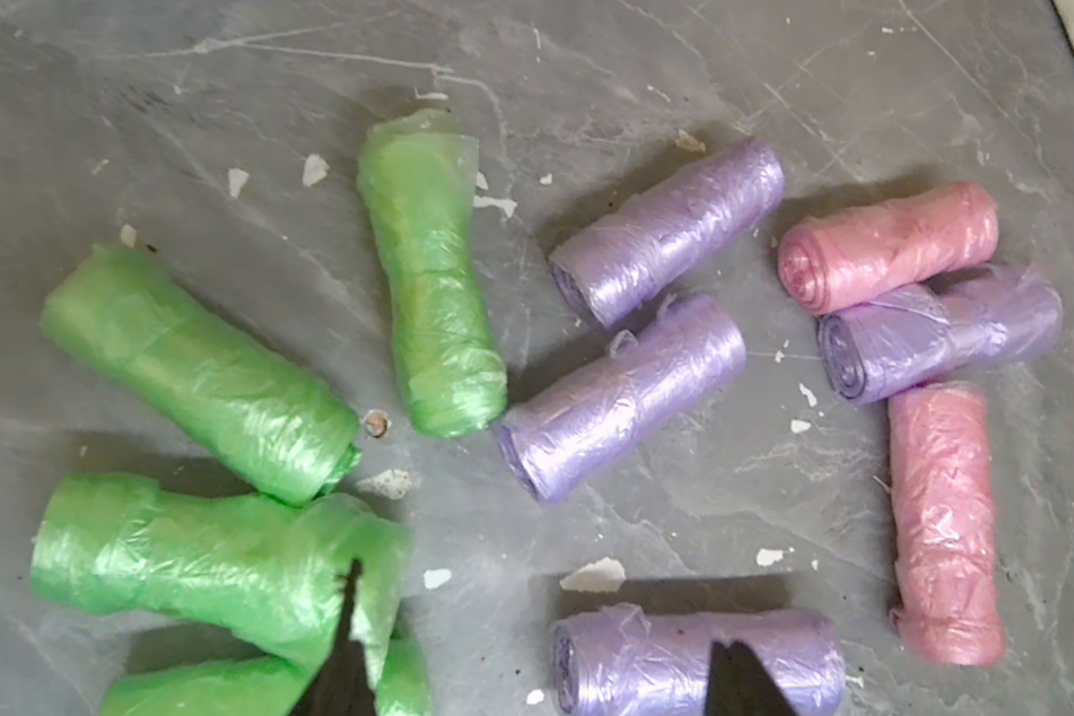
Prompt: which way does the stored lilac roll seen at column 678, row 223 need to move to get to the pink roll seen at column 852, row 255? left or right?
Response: right

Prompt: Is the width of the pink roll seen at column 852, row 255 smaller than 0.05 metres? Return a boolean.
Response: true

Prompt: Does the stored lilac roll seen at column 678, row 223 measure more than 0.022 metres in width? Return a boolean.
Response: true

